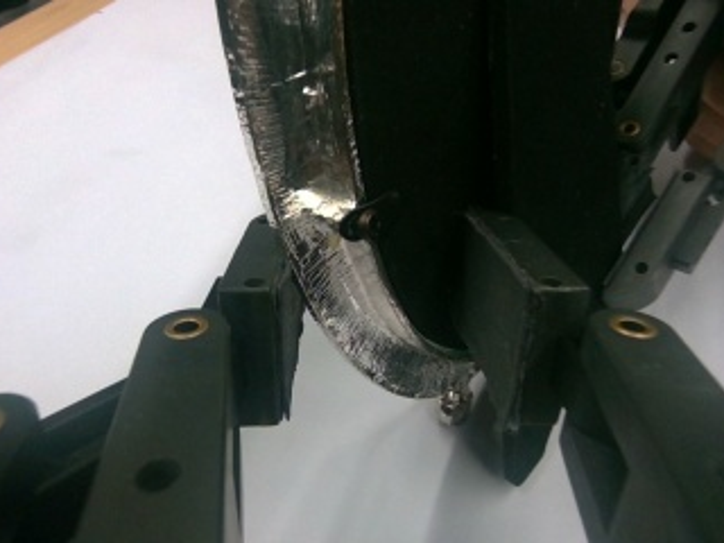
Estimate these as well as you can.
* **farther object (the surface at column 295, row 191 | the surface at column 23, row 23):** the surface at column 23, row 23
* **far object the surface at column 682, row 288 vs the surface at column 621, row 374:** the surface at column 682, row 288
* **range to the surface at column 313, row 44:** 0.074 m
